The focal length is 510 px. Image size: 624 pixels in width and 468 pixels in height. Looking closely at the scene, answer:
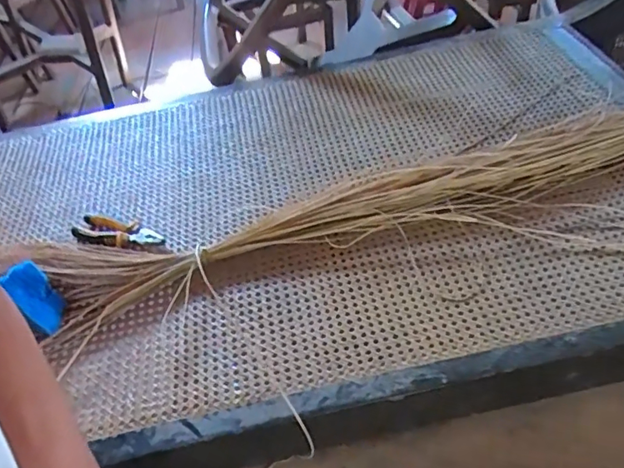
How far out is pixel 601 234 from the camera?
692 millimetres

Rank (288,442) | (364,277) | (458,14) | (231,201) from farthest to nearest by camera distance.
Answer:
(458,14) > (231,201) > (364,277) > (288,442)

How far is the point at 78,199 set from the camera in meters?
0.903

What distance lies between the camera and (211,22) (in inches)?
57.80

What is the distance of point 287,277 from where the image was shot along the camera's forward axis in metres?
0.714

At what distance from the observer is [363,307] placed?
0.662 m

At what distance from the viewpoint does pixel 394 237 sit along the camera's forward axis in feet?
2.406

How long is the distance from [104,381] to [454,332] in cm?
43.8

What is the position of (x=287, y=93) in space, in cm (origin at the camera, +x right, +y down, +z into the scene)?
(-5.1, -28.7, 104.1)

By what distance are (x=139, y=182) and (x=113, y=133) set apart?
18.1 cm

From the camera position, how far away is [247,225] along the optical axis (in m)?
0.792

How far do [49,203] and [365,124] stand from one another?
588mm

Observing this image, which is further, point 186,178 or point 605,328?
point 186,178

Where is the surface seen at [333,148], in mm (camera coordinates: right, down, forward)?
(38, -151, 902)

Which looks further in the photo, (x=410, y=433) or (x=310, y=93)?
(x=310, y=93)

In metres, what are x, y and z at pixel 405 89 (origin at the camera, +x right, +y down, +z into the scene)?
(0.182, -0.283, 0.996)

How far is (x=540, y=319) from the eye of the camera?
62.2 centimetres

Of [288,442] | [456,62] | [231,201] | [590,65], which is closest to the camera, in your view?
[288,442]

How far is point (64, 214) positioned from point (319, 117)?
48.8cm

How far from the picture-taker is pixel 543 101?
898 millimetres

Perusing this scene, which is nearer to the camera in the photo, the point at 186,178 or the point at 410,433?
the point at 410,433

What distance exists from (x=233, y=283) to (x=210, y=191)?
0.219m

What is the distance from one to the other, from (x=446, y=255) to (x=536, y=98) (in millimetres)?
399
